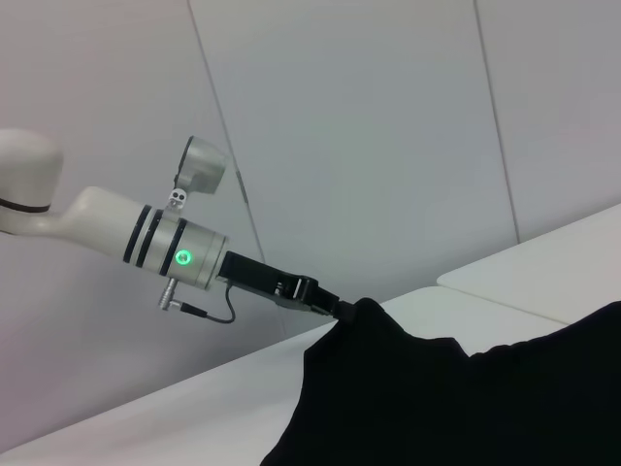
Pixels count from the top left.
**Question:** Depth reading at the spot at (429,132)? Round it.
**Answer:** 85 centimeters.

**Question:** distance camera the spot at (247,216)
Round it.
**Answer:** 79 centimeters.

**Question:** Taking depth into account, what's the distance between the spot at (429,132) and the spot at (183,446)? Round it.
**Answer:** 54 centimeters.

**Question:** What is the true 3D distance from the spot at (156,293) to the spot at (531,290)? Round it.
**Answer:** 47 centimeters.

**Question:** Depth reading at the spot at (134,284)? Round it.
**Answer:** 74 centimeters.

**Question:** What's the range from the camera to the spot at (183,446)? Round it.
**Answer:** 57 centimeters.

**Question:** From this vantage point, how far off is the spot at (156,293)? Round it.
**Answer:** 76 centimeters.

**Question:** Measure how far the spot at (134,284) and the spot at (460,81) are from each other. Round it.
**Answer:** 53 centimeters.

